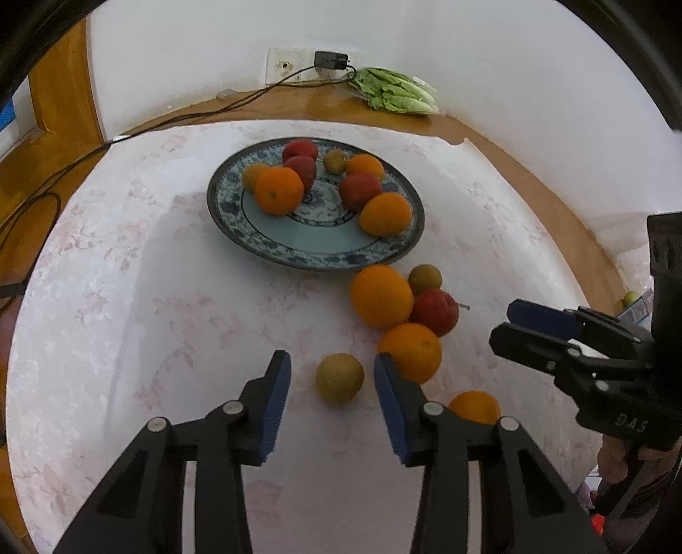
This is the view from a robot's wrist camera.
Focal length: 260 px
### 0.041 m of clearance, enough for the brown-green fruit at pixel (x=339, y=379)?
Yes

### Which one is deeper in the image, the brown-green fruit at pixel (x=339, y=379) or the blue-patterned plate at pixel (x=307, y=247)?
The blue-patterned plate

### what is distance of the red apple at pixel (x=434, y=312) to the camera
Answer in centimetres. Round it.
Approx. 14 cm

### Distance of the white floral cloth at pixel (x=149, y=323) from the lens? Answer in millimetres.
Approx. 130 mm

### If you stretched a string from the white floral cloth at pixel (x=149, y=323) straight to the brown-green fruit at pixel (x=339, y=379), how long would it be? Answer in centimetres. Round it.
Approx. 12 cm

